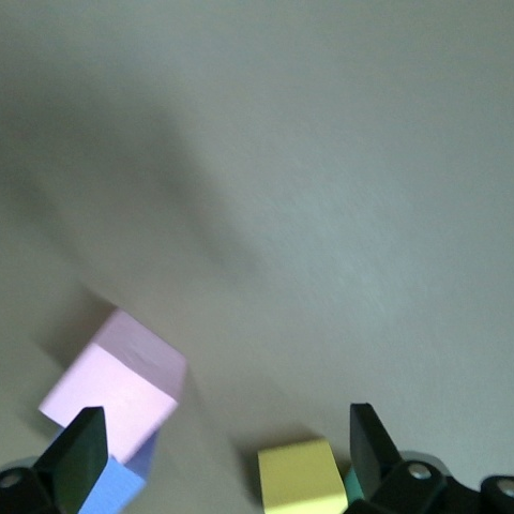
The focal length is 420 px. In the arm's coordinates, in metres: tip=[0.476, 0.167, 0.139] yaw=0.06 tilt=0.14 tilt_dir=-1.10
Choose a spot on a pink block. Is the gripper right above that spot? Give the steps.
Pink block: at (115, 386)
Where the gripper would land: (228, 292)
Gap right in the image ≈ -0.069 m
Gap up in the image ≈ -0.036 m
Image right, in the arm's axes = (cos(yaw), sin(yaw)) = (cos(0.06), sin(0.06)) = (0.998, 0.060)
Image up, in the arm's axes = (-sin(yaw), cos(yaw)) = (-0.060, 0.998)
Move = gap right × image right + gap up × image up = -0.069 × (0.998, 0.060) + (-0.036) × (-0.060, 0.998) = (-0.067, -0.040) m
Target = tip + move = (0.476, 0.167) + (-0.067, -0.040) = (0.409, 0.127) m
Length of the move = √((-0.067)² + (-0.040)²) = 0.078 m
Lined up (within 0.02 m)? 0.078 ≥ 0.02, so no
